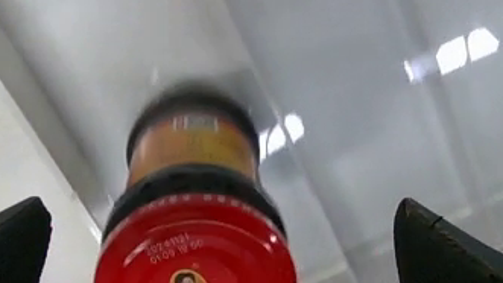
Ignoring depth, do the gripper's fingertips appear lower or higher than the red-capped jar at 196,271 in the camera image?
higher
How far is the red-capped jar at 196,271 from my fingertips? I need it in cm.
4.6
